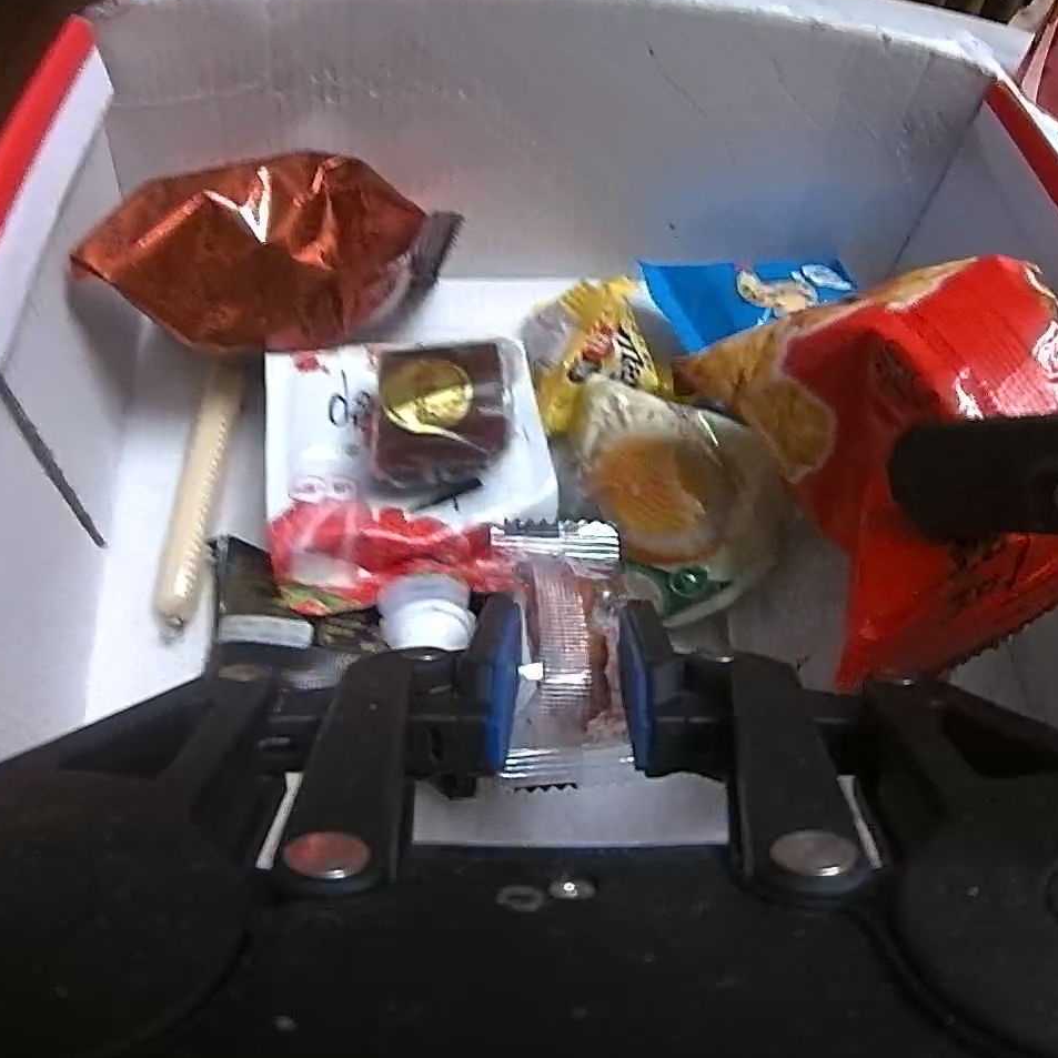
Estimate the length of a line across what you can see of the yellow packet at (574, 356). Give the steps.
True size ≈ 3.2 cm
Edge pixels: (532, 367), (644, 339)
Apparent size = √((644 − 532)² + (367 − 339)²) = 115 px
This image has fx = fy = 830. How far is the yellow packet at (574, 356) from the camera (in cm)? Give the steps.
Depth = focal length × true size / apparent size = 830 × 3.2 / 115 = 23.1 cm
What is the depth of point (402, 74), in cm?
21.1
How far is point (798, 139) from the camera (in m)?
0.245
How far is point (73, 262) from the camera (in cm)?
17.3
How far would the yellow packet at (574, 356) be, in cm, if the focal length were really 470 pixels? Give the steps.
Depth = focal length × true size / apparent size = 470 × 3.2 / 115 = 13.1 cm
